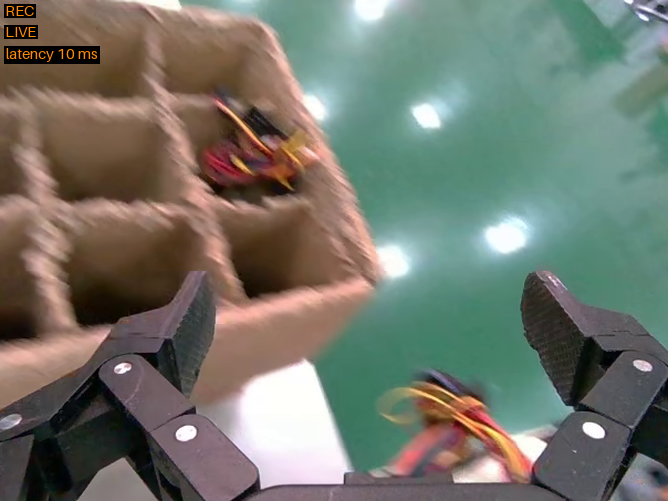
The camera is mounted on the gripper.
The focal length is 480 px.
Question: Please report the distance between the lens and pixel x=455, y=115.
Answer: about 2.40 meters

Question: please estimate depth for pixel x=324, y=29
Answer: about 2.23 meters

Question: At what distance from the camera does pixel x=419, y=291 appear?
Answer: about 1.76 meters

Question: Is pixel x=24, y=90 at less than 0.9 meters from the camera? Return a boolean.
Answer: true

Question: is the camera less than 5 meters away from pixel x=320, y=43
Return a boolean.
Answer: true

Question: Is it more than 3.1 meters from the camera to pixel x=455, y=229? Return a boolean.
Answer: false

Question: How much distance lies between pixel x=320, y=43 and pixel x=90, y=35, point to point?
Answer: about 1.94 meters

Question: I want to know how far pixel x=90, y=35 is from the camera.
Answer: about 0.38 meters

